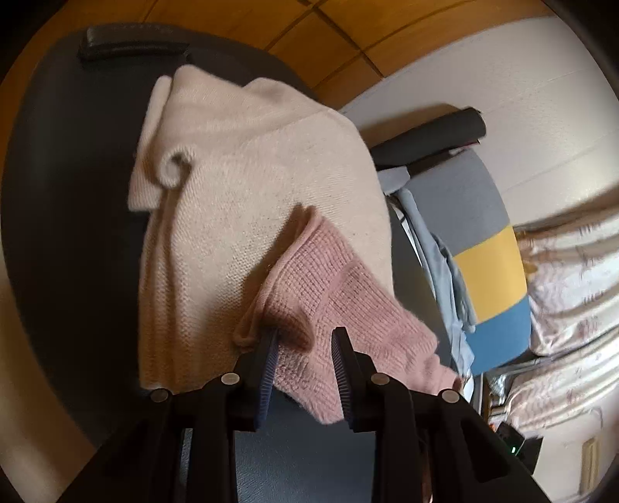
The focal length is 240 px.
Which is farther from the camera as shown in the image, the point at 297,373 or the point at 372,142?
the point at 372,142

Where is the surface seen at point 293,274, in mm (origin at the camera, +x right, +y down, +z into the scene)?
(-6, 3, 132)

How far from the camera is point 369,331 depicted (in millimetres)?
176

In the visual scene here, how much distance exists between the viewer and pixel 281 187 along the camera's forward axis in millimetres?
150

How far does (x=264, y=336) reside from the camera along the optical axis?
4.27 inches

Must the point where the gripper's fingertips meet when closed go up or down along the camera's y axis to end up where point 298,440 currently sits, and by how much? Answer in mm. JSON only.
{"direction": "down", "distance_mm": 96}

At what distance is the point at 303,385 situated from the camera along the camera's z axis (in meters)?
0.13

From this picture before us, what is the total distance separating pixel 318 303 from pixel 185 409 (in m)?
0.10

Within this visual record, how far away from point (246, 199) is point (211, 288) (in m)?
0.05

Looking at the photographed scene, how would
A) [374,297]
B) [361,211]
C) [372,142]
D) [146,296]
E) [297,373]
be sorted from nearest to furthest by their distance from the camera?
[146,296], [297,373], [374,297], [361,211], [372,142]

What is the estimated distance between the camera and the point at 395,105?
0.96 metres

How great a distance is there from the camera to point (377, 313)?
0.17m

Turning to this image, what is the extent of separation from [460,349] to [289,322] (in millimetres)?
999

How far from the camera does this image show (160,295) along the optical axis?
10.0cm

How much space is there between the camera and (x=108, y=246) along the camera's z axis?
10.3 centimetres

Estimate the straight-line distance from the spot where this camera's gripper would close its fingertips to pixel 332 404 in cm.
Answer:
5.9

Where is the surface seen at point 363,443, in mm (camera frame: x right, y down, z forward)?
(60, 179, 193)

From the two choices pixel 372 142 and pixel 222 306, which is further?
pixel 372 142

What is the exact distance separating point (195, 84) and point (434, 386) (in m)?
0.47

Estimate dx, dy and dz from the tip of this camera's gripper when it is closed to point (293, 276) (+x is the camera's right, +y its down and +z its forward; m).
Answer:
(-0.006, -0.031, 0.001)

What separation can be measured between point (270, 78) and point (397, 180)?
502mm

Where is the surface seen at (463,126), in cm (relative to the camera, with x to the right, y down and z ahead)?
(69.5, -62.4, 73.1)

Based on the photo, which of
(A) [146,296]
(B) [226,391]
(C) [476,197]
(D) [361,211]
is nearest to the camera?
(B) [226,391]

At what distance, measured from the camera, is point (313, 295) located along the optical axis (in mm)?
142

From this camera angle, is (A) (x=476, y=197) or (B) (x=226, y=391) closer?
(B) (x=226, y=391)

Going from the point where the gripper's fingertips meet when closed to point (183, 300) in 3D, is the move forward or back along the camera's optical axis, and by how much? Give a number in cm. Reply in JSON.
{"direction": "back", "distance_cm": 2.9}

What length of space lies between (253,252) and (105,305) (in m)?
0.09
